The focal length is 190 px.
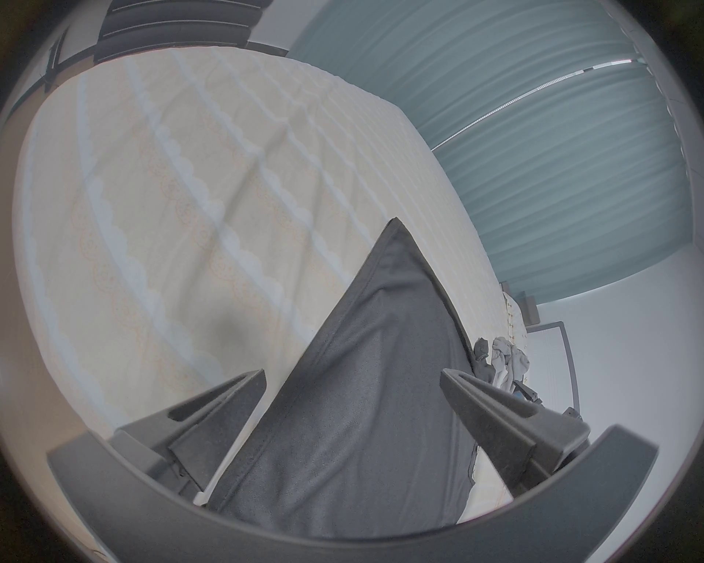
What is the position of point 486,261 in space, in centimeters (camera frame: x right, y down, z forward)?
(81.8, -11.9, 99.6)

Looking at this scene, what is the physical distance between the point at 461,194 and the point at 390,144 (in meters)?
1.16

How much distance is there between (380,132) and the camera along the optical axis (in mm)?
446

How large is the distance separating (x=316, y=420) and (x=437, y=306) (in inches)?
10.86

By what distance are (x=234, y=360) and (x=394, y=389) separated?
0.18 metres

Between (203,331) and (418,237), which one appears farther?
(418,237)

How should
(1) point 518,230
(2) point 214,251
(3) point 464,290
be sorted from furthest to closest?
(1) point 518,230 > (3) point 464,290 > (2) point 214,251

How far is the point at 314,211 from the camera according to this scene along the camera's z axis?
0.655 feet

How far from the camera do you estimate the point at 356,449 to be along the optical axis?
0.496 ft

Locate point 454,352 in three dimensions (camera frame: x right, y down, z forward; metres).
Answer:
(0.204, 0.141, 0.333)

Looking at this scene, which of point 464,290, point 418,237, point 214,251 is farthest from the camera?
point 464,290

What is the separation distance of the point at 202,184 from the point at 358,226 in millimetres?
182

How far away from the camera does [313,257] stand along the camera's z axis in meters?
0.18

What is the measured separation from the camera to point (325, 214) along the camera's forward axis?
211 millimetres

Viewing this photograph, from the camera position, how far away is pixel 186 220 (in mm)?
111

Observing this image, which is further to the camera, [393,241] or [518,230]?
[518,230]

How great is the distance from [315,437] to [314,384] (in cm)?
4.8

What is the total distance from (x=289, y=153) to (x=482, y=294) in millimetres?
781

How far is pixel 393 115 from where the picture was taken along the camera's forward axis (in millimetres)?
681

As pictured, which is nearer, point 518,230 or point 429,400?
point 429,400

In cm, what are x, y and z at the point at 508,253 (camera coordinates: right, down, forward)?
(136.4, -24.8, 135.0)

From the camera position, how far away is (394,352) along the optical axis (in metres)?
0.22

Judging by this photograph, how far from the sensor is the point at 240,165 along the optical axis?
150 mm
